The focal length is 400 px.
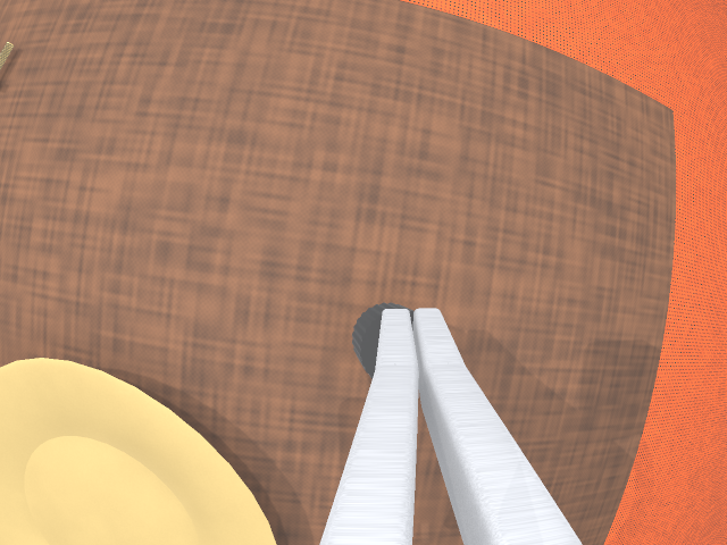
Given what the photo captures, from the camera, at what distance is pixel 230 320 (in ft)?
0.445

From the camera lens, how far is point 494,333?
150 mm

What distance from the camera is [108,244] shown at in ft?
0.420

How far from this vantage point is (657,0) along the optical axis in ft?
4.072

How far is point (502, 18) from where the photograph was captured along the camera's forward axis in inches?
43.89

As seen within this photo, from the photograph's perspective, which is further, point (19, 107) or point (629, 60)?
point (629, 60)

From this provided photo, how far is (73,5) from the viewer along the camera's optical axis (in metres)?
0.120

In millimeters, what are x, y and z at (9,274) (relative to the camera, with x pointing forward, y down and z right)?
(121, 1, -146)

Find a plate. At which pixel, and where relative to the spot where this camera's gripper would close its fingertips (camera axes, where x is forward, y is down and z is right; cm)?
(94,464), offset (1.0, 6.0, -12.2)

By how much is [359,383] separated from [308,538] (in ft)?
0.242

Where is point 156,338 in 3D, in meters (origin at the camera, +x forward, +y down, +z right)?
(0.132, 0.024, -0.075)

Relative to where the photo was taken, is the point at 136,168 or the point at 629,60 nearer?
the point at 136,168

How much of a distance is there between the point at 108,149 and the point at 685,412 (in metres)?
2.013

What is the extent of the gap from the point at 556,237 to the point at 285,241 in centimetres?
10.8

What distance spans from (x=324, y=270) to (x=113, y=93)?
0.362 ft

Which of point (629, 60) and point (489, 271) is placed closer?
point (489, 271)

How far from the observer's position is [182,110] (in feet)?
0.429

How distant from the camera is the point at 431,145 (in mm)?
145
